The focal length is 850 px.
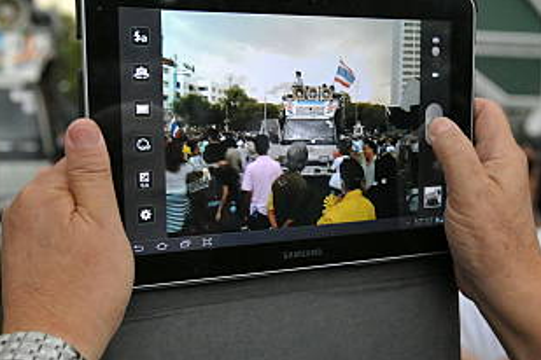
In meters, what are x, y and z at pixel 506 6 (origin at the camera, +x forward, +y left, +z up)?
(72.99, -20.25, 14.91)

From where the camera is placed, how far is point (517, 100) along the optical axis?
7053 cm

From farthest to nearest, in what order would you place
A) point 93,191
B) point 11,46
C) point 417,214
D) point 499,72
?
point 499,72, point 11,46, point 417,214, point 93,191

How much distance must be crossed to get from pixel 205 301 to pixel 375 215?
0.27m

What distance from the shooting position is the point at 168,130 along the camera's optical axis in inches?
40.6

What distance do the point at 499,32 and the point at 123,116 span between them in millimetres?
74177

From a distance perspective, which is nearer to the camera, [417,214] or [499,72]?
[417,214]

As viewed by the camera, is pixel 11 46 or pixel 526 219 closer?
pixel 526 219

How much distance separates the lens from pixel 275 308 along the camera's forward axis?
109 cm

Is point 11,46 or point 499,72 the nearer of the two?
point 11,46

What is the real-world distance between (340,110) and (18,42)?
7998 mm

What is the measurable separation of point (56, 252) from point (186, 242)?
0.51ft

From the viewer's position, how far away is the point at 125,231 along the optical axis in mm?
1025

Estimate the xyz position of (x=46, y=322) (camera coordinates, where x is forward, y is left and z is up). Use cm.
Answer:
(97, 25, -16)

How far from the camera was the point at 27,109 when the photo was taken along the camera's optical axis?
8224 millimetres

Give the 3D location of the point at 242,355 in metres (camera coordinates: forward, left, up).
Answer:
(1.06, 0.03, -0.22)

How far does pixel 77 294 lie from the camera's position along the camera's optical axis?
97cm

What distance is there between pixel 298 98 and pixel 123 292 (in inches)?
13.0

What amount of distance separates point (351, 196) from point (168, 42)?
33 centimetres

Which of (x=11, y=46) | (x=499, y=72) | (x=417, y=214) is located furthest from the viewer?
(x=499, y=72)

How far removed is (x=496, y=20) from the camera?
7074cm

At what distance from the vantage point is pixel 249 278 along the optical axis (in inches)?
42.6

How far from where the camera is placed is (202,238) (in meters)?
1.06
